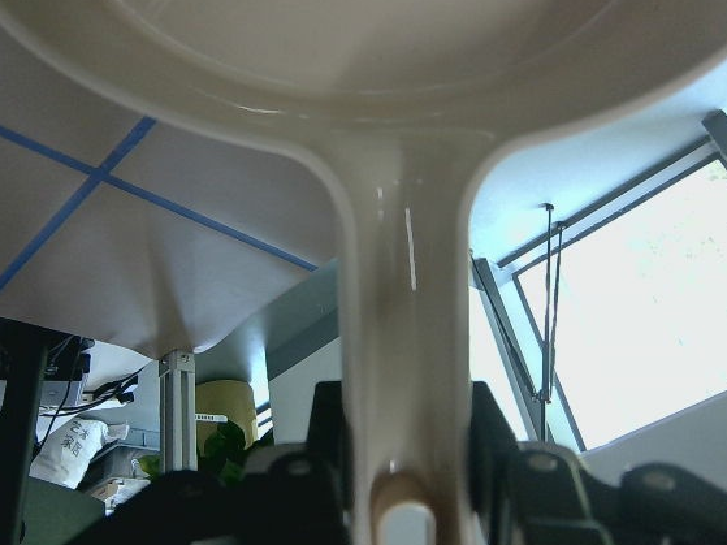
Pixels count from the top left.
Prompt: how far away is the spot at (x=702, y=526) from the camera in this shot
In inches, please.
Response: ~3.6 inches.

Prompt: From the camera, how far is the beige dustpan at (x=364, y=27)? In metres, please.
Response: ~0.188 metres.

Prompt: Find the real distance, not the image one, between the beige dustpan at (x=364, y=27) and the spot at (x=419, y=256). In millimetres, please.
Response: ~87 millimetres.

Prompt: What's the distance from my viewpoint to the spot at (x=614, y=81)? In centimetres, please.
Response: ~15.8 centimetres.

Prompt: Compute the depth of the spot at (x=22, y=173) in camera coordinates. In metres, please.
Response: ~0.466 metres.

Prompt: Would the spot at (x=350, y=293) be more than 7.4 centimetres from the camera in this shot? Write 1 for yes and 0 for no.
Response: 1

